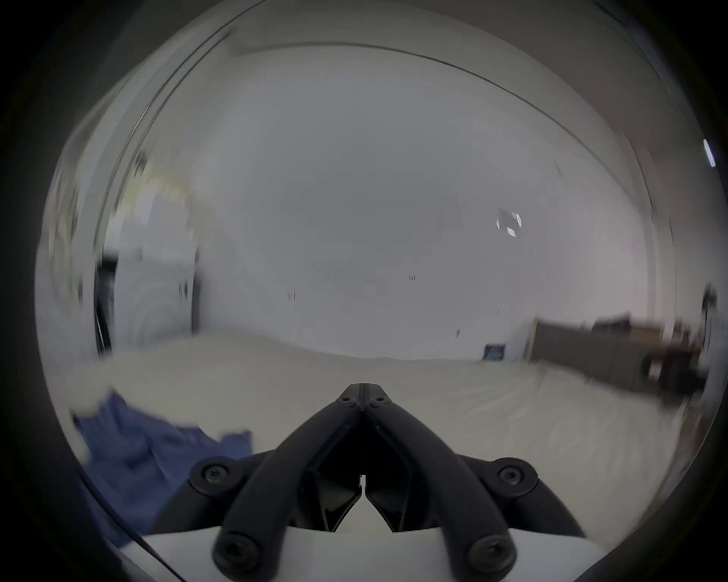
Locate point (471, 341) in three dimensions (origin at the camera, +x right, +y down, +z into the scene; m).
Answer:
(0.662, 0.312, 1.206)

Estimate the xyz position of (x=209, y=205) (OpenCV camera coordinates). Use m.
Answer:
(-1.021, -0.566, 1.108)

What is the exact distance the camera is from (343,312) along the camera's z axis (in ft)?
3.803

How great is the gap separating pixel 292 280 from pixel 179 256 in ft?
2.234

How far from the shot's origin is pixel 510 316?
1.228 metres

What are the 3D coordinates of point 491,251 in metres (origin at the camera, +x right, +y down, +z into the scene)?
(0.817, -0.262, 1.217)

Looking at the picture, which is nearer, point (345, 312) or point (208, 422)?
point (208, 422)

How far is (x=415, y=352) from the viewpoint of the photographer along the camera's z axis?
118.1 centimetres

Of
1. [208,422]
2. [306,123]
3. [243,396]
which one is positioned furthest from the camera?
[306,123]

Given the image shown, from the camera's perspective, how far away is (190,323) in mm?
967

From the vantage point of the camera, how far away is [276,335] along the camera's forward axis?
3.731 ft

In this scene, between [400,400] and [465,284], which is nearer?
[400,400]

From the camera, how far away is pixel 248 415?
0.423 m

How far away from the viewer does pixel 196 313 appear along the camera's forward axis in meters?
1.109

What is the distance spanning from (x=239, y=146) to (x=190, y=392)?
151.5 centimetres

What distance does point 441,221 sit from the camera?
3.912ft

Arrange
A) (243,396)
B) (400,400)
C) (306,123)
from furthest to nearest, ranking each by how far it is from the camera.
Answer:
(306,123), (400,400), (243,396)

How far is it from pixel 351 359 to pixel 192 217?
1.387 m

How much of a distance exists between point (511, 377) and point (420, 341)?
21.35 inches

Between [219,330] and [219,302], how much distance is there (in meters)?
0.174

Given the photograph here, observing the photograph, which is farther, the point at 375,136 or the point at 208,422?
the point at 375,136

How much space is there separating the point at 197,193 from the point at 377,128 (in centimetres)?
131.1

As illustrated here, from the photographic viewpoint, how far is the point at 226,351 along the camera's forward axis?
0.807m
